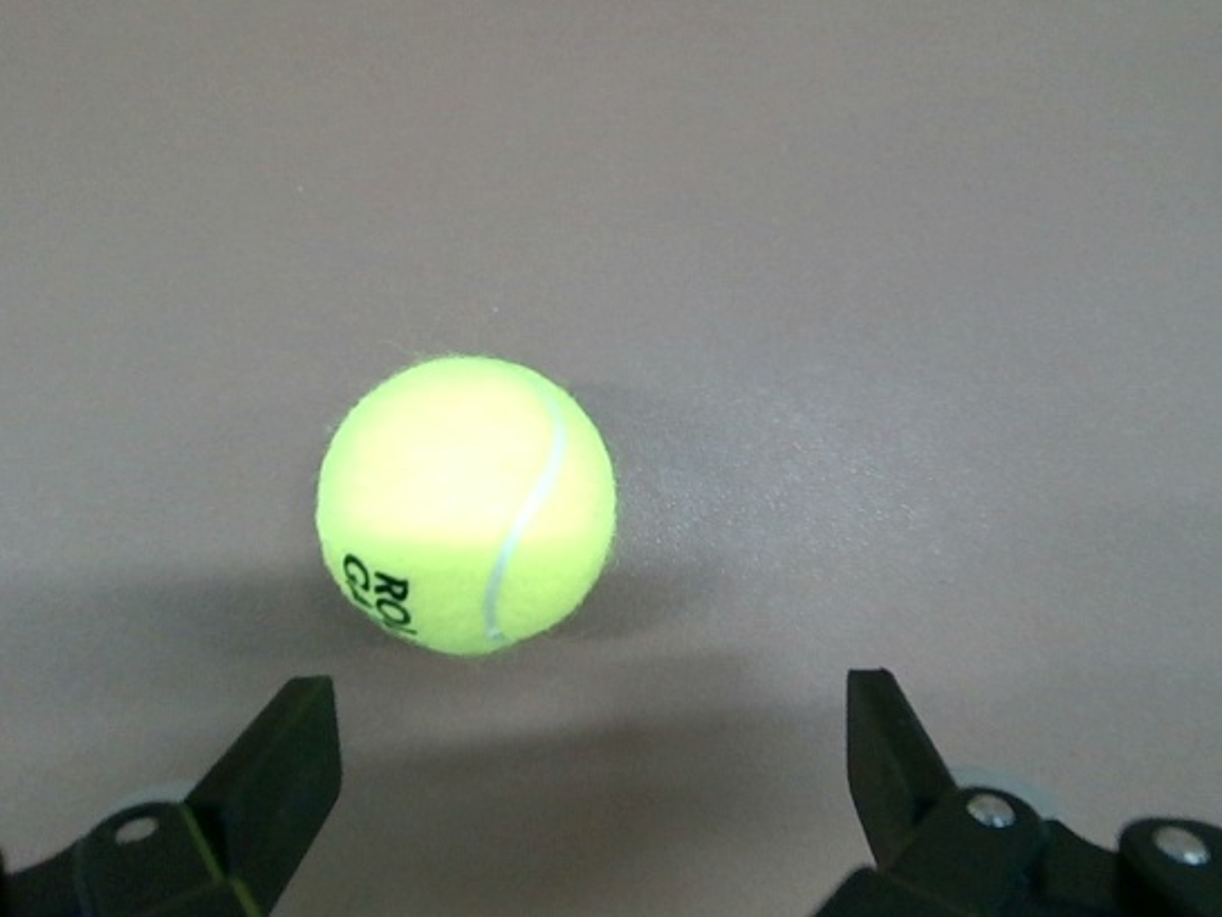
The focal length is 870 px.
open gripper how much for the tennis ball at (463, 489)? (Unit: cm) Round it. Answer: approximately 6 cm
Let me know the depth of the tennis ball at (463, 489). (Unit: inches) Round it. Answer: approximately 7 in
